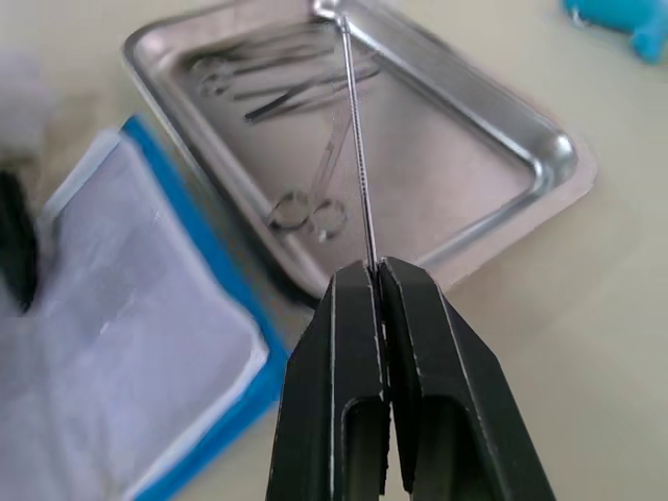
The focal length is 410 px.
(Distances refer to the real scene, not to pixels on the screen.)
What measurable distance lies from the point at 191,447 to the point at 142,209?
0.367 ft

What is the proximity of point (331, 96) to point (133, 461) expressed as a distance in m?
0.261

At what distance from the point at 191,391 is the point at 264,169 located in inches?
5.76

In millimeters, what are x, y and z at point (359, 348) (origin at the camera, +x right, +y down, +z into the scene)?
(4, 15, 62)

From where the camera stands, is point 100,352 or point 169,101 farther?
point 169,101

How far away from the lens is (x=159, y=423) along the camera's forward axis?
163 millimetres

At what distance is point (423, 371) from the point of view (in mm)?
60

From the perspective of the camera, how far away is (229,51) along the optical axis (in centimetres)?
33.9

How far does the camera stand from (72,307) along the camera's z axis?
0.193 metres

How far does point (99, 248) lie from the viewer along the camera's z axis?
0.207 m

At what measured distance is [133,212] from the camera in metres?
0.203

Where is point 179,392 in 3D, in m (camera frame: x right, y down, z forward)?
(-0.063, 0.058, 0.164)

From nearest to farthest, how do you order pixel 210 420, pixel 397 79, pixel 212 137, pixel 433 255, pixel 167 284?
1. pixel 210 420
2. pixel 167 284
3. pixel 433 255
4. pixel 212 137
5. pixel 397 79

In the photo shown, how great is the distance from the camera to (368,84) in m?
0.321

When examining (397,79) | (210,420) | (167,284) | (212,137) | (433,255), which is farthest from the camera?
(397,79)

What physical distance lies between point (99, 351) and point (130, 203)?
7.3 centimetres

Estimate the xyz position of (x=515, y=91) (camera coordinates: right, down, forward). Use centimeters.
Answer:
(12.7, -11.0, 28.4)

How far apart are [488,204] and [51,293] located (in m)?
0.244

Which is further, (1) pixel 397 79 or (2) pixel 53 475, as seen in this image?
(1) pixel 397 79

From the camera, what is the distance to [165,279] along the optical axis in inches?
7.07

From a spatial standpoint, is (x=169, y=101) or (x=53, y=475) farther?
(x=169, y=101)

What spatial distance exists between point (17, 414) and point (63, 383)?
19mm

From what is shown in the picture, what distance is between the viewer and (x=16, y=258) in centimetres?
19.3
